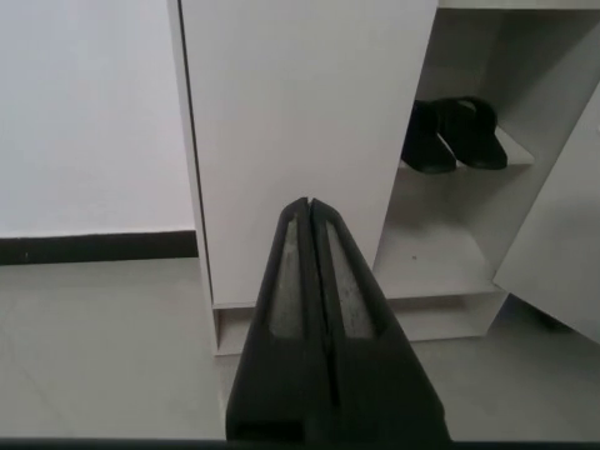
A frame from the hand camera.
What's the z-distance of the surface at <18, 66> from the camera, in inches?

Close to 25.5 inches.

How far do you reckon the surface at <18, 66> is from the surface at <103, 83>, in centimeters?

Estimated: 13.4 centimeters.

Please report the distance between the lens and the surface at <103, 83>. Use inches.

Depth: 27.0 inches.

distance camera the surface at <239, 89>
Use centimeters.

Around 44.5 centimeters.

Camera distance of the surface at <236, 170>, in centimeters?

Looks like 50.8 centimeters.

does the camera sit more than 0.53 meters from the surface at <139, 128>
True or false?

True.

